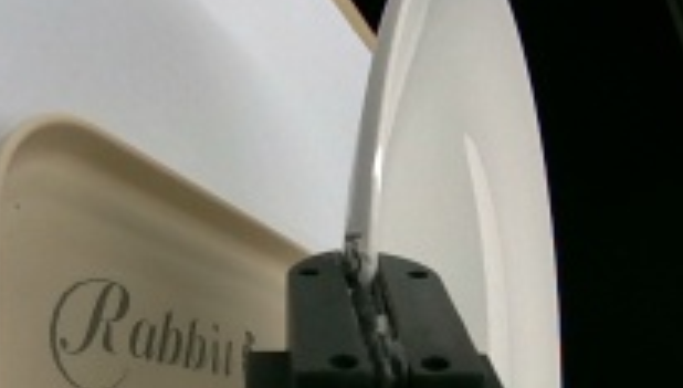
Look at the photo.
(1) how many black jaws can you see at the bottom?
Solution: There are two black jaws.
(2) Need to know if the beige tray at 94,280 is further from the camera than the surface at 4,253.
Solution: Yep.
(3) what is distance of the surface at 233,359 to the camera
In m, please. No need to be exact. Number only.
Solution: 0.25
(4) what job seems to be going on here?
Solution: It looks like a white plate is being picked up or placed, held on edge by its rim.
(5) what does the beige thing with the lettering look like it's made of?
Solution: It looks like smooth molded plastic.
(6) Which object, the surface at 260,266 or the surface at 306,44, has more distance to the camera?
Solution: surface at 306,44
